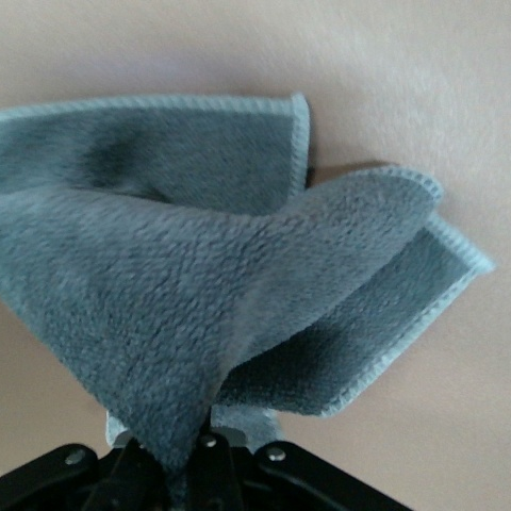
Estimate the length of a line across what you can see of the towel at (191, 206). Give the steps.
Physical size ≈ 14.1 cm
Edge pixels: (105, 98), (348, 402)
Size in pixels = √((348 - 105)² + (402 - 98)²) = 389 px
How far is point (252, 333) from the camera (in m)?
0.124
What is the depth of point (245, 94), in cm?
13.6
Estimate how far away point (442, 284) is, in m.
0.142
